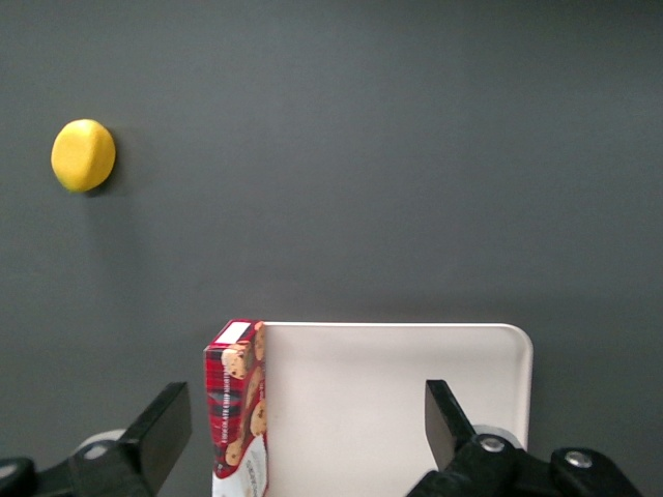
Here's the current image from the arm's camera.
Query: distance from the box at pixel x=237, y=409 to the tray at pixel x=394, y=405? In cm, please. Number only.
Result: 19
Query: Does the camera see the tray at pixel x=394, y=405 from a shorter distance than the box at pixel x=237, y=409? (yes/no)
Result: No
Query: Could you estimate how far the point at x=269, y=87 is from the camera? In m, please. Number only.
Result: 0.45
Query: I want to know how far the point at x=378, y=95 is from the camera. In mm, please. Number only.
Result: 442
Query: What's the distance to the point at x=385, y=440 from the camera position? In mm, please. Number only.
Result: 487
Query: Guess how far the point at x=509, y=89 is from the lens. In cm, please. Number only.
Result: 43
